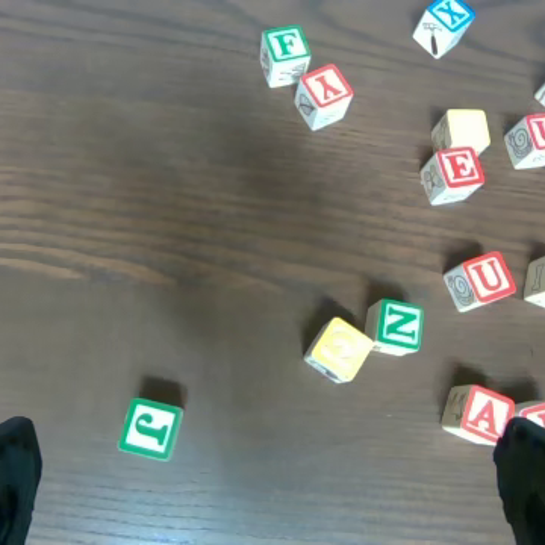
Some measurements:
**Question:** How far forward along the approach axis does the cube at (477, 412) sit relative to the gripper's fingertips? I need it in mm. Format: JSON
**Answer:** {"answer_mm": 165}

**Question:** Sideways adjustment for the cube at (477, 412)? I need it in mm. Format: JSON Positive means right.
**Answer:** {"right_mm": 133}

